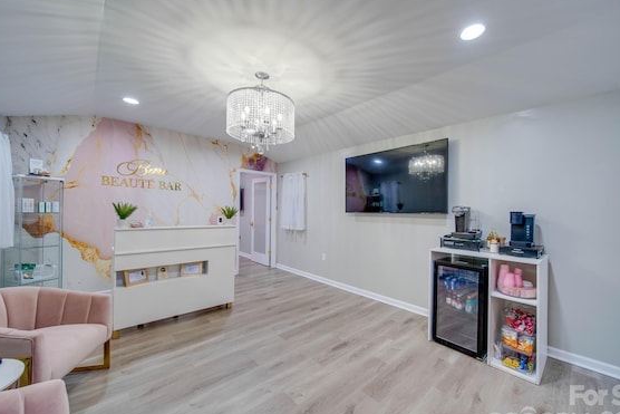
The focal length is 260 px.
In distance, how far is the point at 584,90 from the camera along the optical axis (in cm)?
205

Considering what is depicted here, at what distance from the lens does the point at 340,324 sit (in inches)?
118

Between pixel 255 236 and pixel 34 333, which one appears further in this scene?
pixel 255 236

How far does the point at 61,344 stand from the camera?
179 centimetres

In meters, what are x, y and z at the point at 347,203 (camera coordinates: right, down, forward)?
(0.64, -0.05, 4.12)

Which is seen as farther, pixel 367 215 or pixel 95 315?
pixel 367 215

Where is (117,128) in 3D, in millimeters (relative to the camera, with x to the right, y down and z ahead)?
(-2785, -1137, 4006)

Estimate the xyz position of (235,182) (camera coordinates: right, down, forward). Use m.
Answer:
(-1.41, -0.47, 5.15)

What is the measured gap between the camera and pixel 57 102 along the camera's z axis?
10.3 ft

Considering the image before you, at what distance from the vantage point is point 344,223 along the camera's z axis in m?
4.33

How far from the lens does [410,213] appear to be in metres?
3.32

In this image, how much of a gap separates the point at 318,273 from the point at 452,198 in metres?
2.76

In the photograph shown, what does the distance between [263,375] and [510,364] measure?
2101 mm

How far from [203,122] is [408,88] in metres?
2.87

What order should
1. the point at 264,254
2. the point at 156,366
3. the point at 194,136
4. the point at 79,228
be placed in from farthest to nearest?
1. the point at 264,254
2. the point at 194,136
3. the point at 79,228
4. the point at 156,366

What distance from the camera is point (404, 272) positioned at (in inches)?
135

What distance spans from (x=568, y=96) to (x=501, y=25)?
4.01 ft

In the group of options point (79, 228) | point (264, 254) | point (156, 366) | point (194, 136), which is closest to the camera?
point (156, 366)

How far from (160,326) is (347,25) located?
11.5 ft

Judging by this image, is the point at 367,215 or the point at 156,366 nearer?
the point at 156,366

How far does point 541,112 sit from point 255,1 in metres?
2.70

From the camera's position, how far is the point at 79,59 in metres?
2.29

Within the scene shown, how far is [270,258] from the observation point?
593cm
